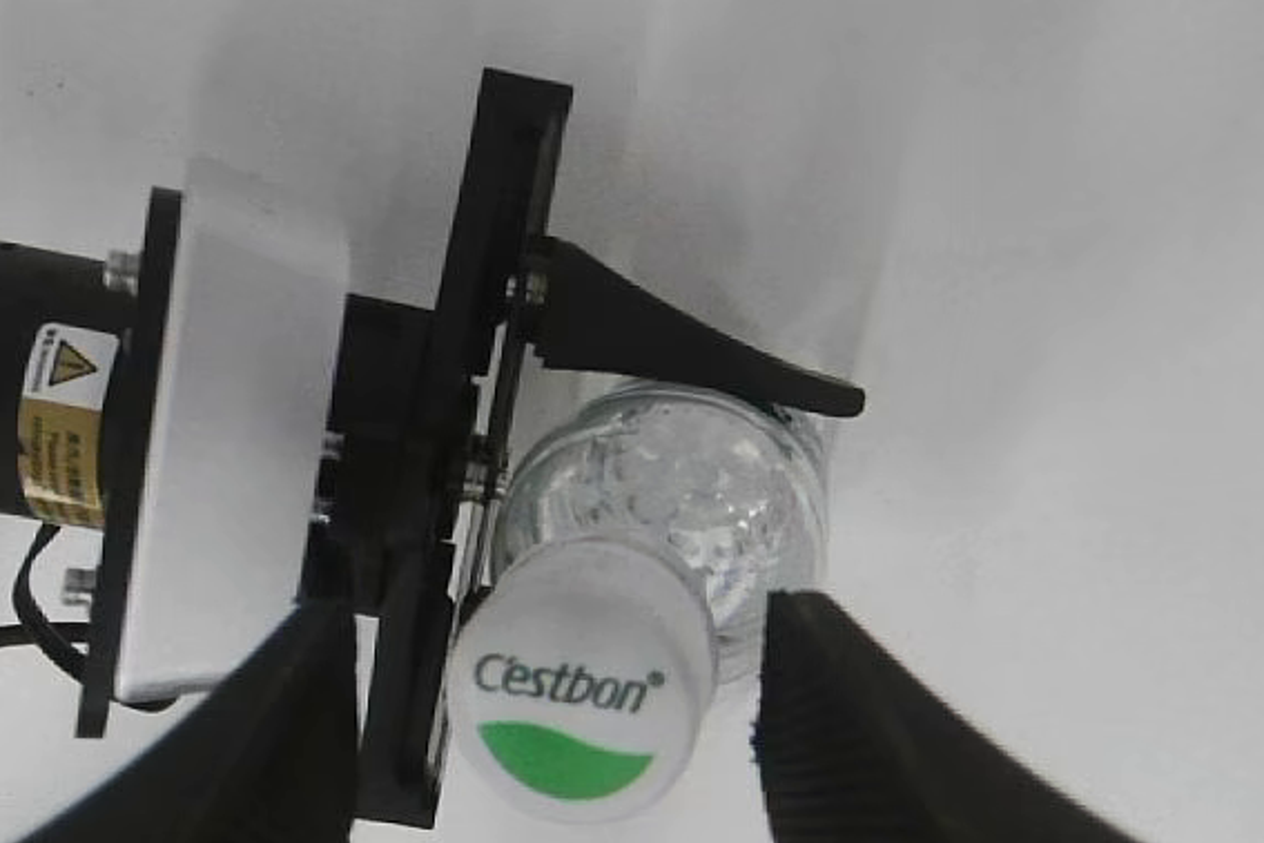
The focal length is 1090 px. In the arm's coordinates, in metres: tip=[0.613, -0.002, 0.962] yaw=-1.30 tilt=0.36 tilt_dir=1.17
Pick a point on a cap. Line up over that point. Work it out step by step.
Cap: at (582, 705)
Going straight down, the gripper lands at: (581, 649)
Gap right in the image ≈ 0.000 m
Gap up in the image ≈ -0.007 m
Image right, in the arm's axes = (cos(yaw), sin(yaw)) = (cos(-1.30), sin(-1.30)) = (0.267, -0.964)
Image up, in the arm's axes = (-sin(yaw), cos(yaw)) = (0.964, 0.267)
Move = gap right × image right + gap up × image up = 0.000 × (0.267, -0.964) + (-0.007) × (0.964, 0.267) = (-0.007, -0.002) m
Target = tip + move = (0.613, -0.002) + (-0.007, -0.002) = (0.606, -0.004) m
Length of the move = √((-0.007)² + (-0.002)²) = 0.007 m
Lined up already (within 0.02 m)? 0.007 < 0.02, so yes
